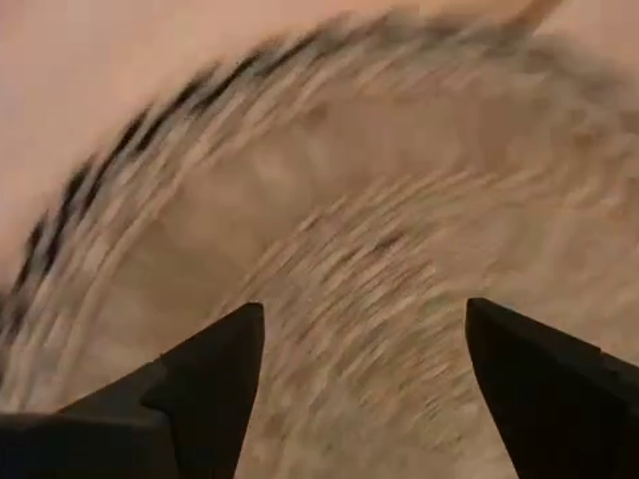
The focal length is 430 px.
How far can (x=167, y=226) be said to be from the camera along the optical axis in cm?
15.2

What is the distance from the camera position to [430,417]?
174 millimetres

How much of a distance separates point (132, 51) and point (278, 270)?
0.091 m

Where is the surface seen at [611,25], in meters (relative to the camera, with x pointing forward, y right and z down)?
(0.181, 0.125, -0.091)

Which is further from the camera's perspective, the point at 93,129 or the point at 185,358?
the point at 93,129

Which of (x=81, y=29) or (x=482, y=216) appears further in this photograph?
(x=482, y=216)

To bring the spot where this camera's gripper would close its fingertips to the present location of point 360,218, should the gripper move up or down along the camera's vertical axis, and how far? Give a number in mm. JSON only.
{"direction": "up", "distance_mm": 28}

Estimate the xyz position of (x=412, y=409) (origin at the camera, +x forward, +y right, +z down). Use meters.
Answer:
(0.173, 0.037, 0.069)

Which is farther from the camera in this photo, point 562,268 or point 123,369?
point 562,268

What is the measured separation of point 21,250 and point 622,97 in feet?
0.801

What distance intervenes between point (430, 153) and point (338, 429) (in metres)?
0.114

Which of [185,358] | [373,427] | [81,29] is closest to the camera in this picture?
[185,358]

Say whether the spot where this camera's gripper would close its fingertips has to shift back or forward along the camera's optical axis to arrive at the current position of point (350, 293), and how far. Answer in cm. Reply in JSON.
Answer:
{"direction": "forward", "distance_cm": 5.7}

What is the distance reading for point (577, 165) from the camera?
181mm

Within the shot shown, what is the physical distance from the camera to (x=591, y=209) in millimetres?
185

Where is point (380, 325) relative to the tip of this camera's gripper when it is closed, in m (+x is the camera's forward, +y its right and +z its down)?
(0.059, 0.012, 0.013)

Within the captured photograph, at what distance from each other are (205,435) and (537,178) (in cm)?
16.5

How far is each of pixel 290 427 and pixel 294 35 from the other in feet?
0.480

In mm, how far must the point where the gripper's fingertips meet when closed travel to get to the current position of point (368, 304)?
59

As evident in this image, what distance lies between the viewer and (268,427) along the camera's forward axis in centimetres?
16.2

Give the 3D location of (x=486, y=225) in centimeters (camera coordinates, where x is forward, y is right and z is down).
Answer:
(17.6, 6.9, -0.6)

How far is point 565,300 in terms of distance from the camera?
183 mm

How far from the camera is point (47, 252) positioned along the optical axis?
14.5 centimetres

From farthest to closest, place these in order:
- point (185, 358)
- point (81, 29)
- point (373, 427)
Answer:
1. point (373, 427)
2. point (81, 29)
3. point (185, 358)

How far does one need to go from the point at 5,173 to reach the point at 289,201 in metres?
0.094

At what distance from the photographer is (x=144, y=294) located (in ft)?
0.496

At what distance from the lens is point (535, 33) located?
0.572ft
